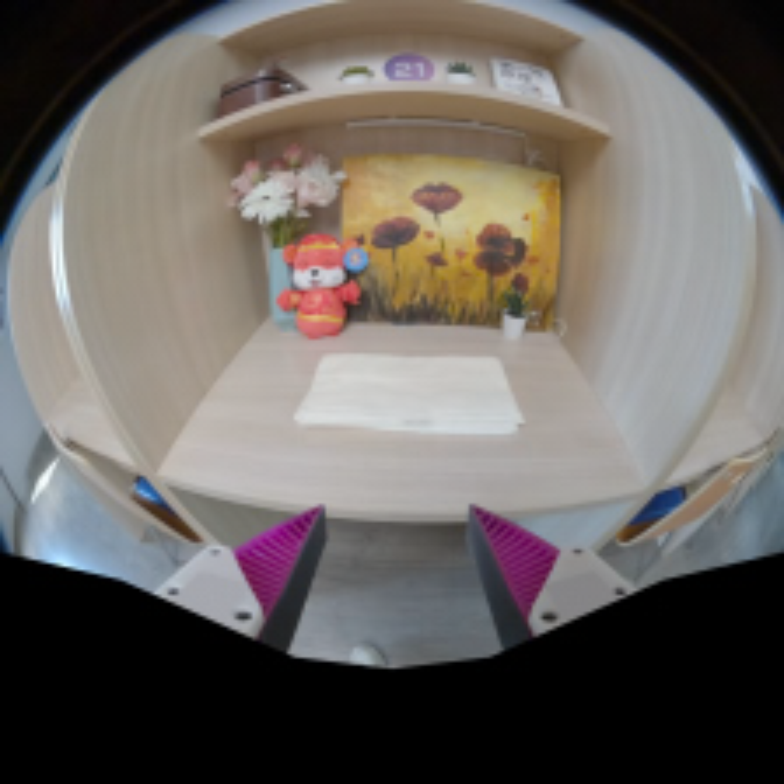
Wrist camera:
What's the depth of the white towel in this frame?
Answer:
Estimated at 478 millimeters.
